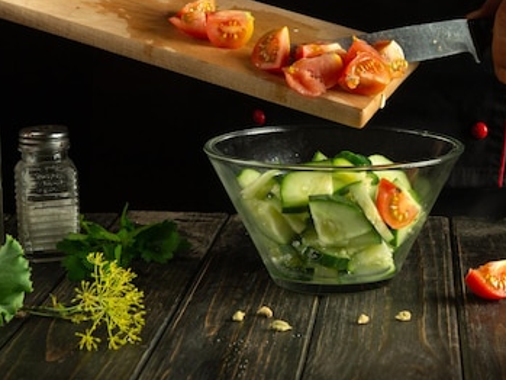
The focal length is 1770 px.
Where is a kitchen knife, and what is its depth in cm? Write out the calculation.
Position in the image: (435, 38)
Edge pixels: (335, 41), (490, 36)
Apparent span = √((490 − 335)² + (41 − 36)²) = 155 px
Real span ≈ 13.0 cm
Distance from the camera = focal length × real span ÷ apparent span = 1770 × 13.0 ÷ 155 = 148.5 cm
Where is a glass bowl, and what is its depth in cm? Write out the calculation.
Position in the image: (334, 197)
Edge pixels: (229, 197), (435, 197)
Apparent span = 435 − 229 = 206 px
Real span ≈ 15.5 cm
Distance from the camera = focal length × real span ÷ apparent span = 1770 × 15.5 ÷ 206 = 133.2 cm
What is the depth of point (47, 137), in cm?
141.9
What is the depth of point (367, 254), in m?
1.331
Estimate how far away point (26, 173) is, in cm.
142.2
